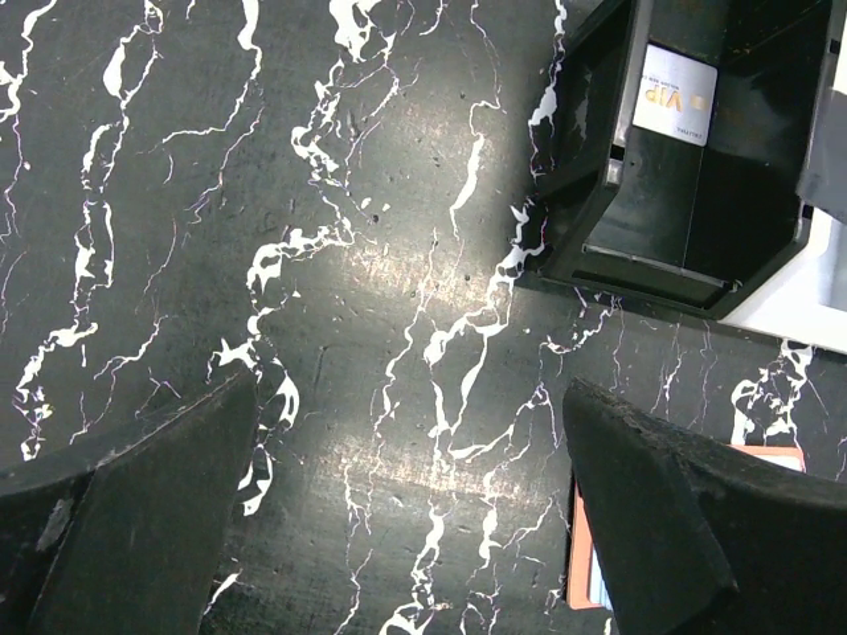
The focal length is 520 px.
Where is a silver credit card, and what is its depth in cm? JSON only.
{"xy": [675, 102], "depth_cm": 33.1}
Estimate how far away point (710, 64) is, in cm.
33.7
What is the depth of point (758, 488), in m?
0.070
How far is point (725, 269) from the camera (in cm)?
30.2
